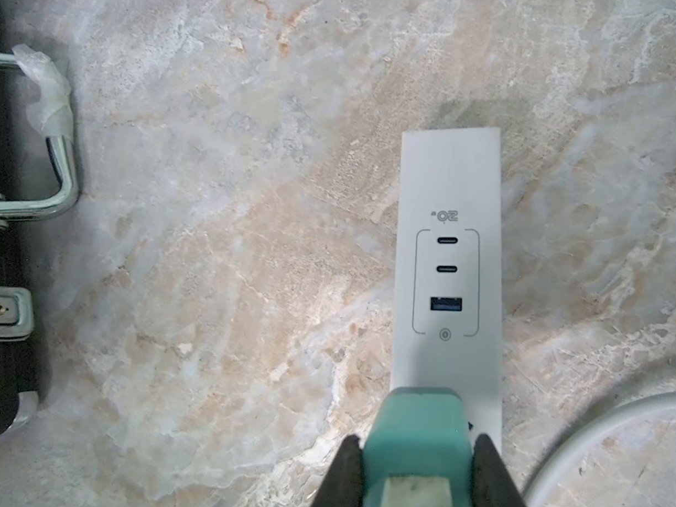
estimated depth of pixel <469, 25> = 19.1 cm.
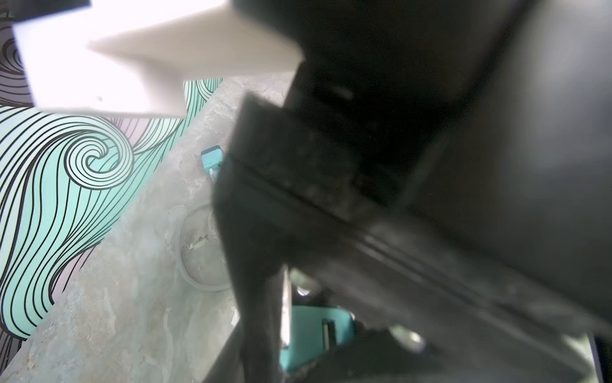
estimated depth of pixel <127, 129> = 41.9 cm.
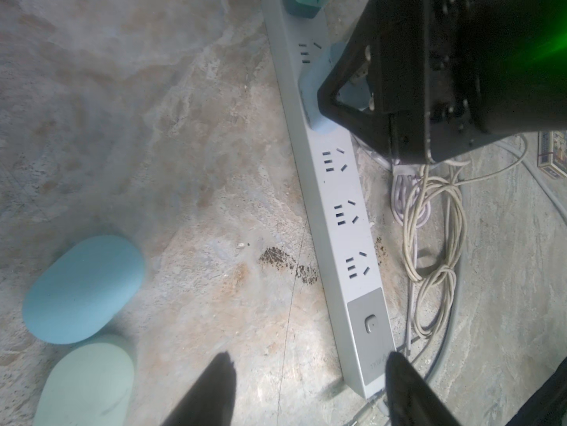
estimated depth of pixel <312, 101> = 20.2 cm.
